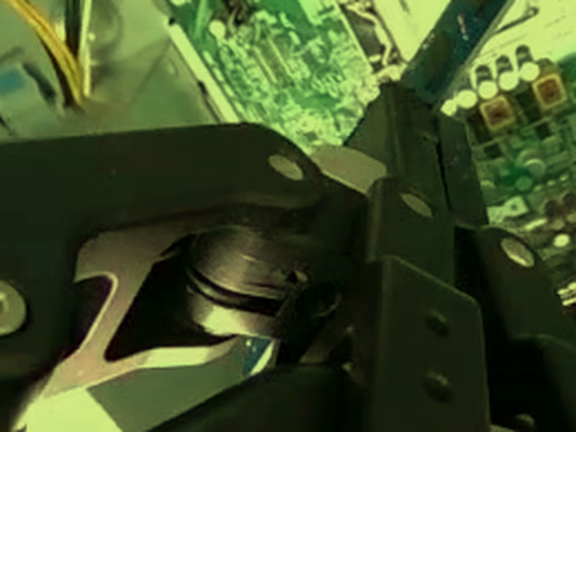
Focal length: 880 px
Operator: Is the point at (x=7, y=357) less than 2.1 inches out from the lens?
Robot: no
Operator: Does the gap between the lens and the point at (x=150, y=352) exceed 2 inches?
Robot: yes
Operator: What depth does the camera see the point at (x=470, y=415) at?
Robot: about 3.1 inches
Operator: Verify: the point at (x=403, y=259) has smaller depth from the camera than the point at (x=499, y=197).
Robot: yes
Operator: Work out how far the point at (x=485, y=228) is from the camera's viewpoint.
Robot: about 5.1 inches
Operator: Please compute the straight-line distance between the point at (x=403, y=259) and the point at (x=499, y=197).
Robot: about 8.8 inches
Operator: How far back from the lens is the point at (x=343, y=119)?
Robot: about 12.2 inches
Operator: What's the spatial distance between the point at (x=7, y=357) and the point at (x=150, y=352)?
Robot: about 1.4 inches
